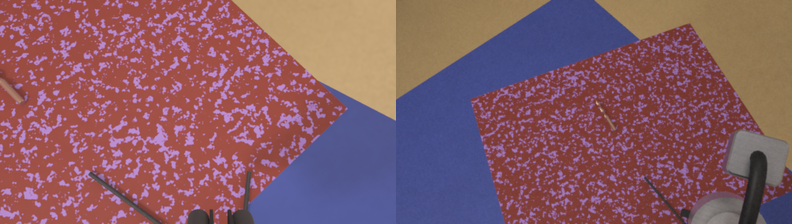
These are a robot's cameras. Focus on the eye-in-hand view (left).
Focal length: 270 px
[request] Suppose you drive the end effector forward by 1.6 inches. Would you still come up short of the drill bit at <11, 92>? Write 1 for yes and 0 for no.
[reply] 1
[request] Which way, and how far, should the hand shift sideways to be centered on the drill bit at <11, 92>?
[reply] Left 7.3 inches.
